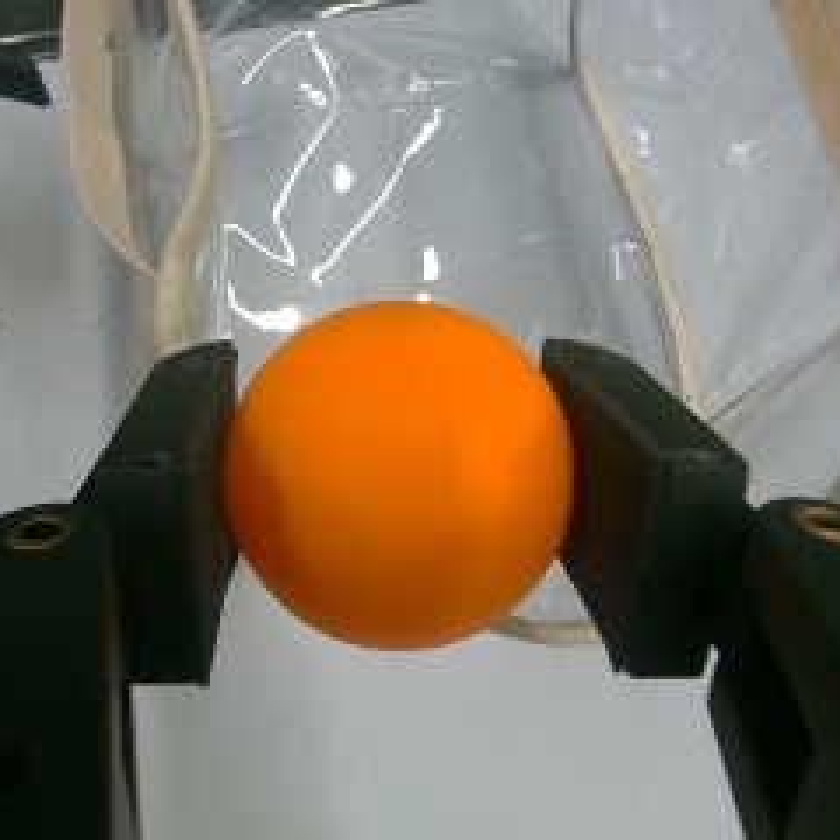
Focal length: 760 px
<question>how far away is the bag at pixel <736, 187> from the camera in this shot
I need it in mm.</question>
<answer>It's about 362 millimetres away.</answer>
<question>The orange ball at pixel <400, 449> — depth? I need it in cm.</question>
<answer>I'd estimate 8.7 centimetres.</answer>
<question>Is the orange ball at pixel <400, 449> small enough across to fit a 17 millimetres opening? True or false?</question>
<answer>False.</answer>
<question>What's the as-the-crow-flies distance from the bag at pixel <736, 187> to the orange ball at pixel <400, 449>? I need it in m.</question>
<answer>Straight line: 0.350 metres.</answer>
